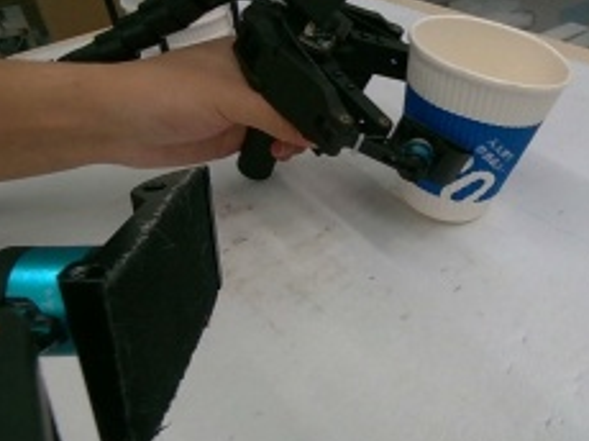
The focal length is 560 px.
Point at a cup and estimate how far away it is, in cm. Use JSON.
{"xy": [490, 96], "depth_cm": 25.7}
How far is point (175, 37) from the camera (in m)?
0.41
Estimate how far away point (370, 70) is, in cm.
32.8
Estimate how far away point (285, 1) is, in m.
0.28
